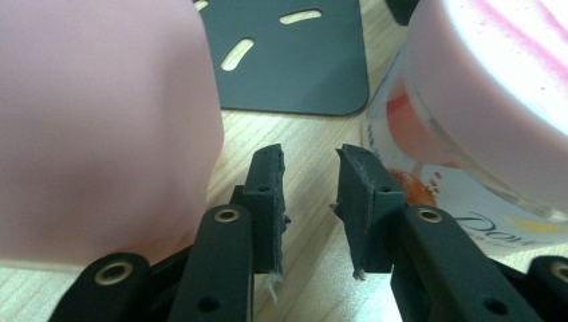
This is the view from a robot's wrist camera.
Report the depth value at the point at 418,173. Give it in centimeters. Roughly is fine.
10 centimeters
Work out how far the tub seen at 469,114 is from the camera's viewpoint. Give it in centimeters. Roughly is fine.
7 centimeters
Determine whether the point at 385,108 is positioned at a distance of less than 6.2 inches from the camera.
yes
